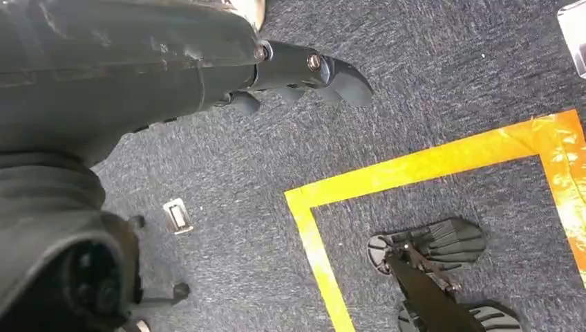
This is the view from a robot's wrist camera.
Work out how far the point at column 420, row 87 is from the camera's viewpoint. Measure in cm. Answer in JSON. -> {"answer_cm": 59.2}
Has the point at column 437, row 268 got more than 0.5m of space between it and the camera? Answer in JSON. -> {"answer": true}
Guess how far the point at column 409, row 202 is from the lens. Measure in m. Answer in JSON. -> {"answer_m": 0.648}
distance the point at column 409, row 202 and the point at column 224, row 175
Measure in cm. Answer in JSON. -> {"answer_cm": 51.7}
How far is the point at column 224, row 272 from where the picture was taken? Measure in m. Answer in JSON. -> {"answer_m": 0.951}
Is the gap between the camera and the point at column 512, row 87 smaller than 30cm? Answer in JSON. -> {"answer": false}
